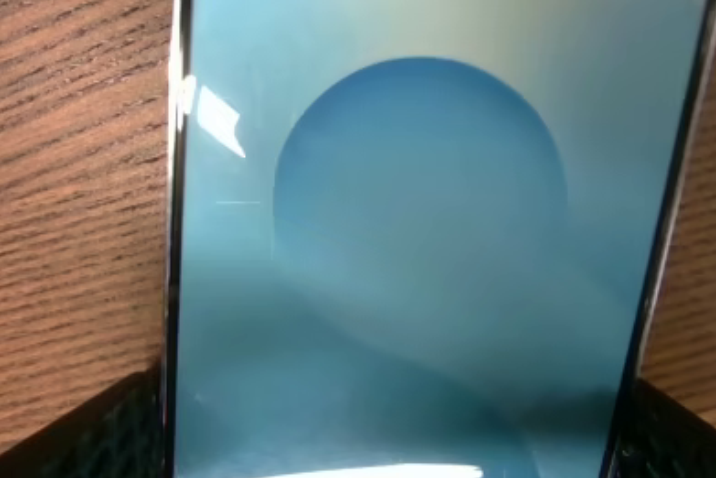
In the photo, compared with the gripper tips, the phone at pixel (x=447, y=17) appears higher.
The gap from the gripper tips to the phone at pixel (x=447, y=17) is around 60 mm.
